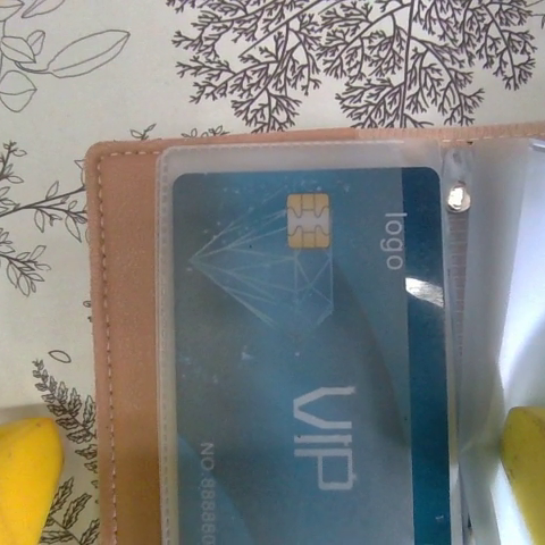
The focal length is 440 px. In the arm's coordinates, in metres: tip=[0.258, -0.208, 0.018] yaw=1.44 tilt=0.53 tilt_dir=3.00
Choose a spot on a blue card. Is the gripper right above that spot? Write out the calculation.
Blue card: pixel (311, 362)
Where the gripper would land: (280, 435)
Gap right in the image ≈ 0.006 m
Gap up in the image ≈ 0.016 m
Image right, in the arm's axes = (cos(yaw), sin(yaw)) = (cos(1.44), sin(1.44)) = (0.130, 0.991)
Image up, in the arm's axes = (-sin(yaw), cos(yaw)) = (-0.991, 0.130)
Move = gap right · image right + gap up · image up = 0.006 · (0.130, 0.991) + 0.016 · (-0.991, 0.130) = (-0.015, 0.008) m
Target = tip + move = (0.258, -0.208) + (-0.015, 0.008) = (0.243, -0.200) m
Length of the move = √((-0.015)² + 0.008²) = 0.017 m
Lined up (within 0.02 m)? 0.017 < 0.02, so yes
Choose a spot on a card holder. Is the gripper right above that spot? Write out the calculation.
Card holder: pixel (123, 173)
Where the gripper would land: (280, 435)
Gap right in the image ≈ -0.036 m
Gap up in the image ≈ 0.058 m
Image right, in the arm's axes = (cos(yaw), sin(yaw)) = (cos(1.44), sin(1.44)) = (0.130, 0.991)
Image up, in the arm's axes = (-sin(yaw), cos(yaw)) = (-0.991, 0.130)
Move = gap right · image right + gap up · image up = -0.036 · (0.130, 0.991) + 0.058 · (-0.991, 0.130) = (-0.062, -0.028) m
Target = tip + move = (0.258, -0.208) + (-0.062, -0.028) = (0.196, -0.236) m
Length of the move = √((-0.062)² + (-0.028)²) = 0.068 m
Lined up (within 0.02 m)? 0.068 ≥ 0.02, so no
